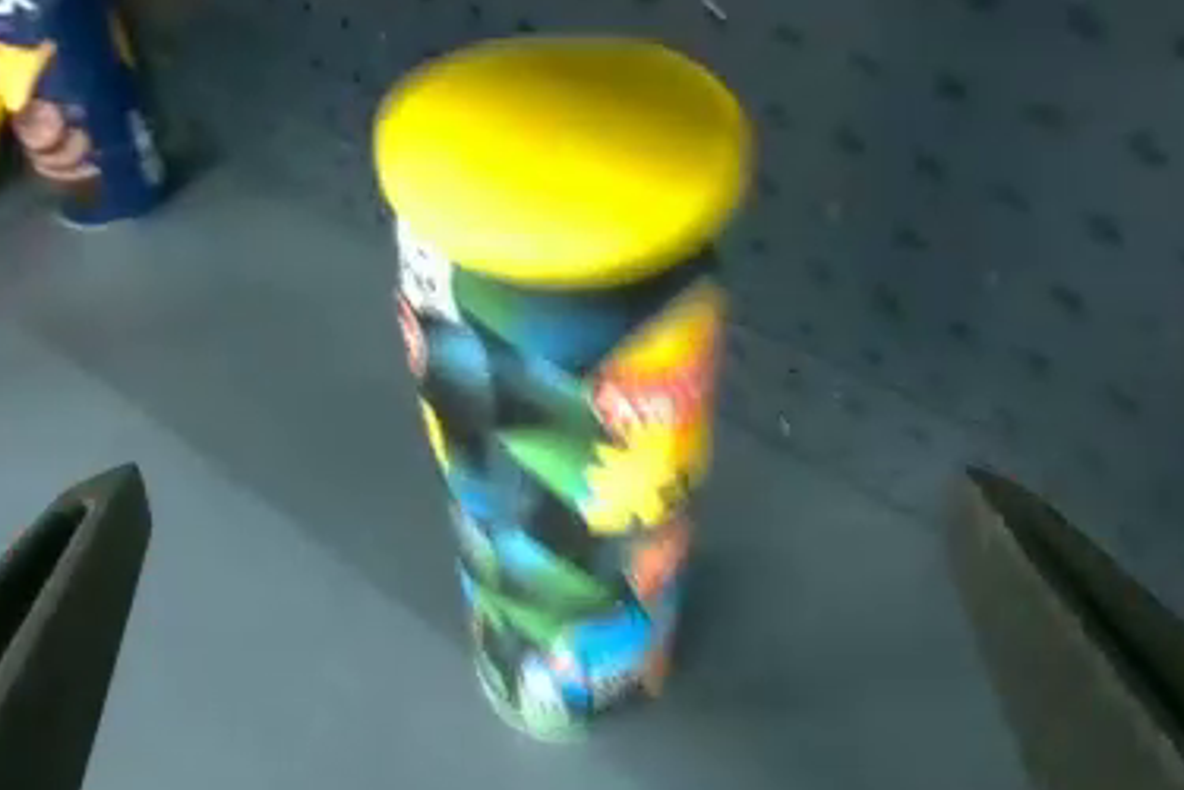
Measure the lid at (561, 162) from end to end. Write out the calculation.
True size ≈ 6.7 cm
Opposite edges: (377, 162), (746, 162)
Size in pixels = 746 − 377 = 369 px
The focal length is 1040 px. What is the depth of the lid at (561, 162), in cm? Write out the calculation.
Depth = focal length × true size / size in pixels = 1040 × 6.7 / 369 = 18.9 cm
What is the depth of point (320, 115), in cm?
49.0
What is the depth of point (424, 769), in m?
0.34
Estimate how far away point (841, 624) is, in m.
0.36
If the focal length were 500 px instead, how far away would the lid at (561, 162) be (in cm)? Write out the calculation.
Depth = focal length × true size / size in pixels = 500 × 6.7 / 369 = 9.1 cm
